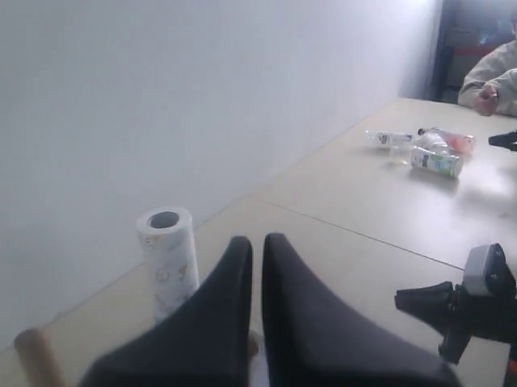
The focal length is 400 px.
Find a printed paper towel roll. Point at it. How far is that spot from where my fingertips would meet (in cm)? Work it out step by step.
Where the fingertips would meet: at (262, 281), depth ≈ 12.0 cm
Printed paper towel roll: at (166, 233), depth ≈ 57.2 cm
Ahead = object depth − fingertip depth = 57.2 − 12.0 = 45.2 cm
Right of the fingertips ≈ -13.2 cm
Down from the fingertips ≈ 5.1 cm
Straight-line distance = √(ahead² + right² + down²) = √(45.2² + (-13.2)² + 5.1²) = 47.4 cm
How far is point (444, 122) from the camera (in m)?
1.591
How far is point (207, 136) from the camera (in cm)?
93.2
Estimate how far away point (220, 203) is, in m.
1.046
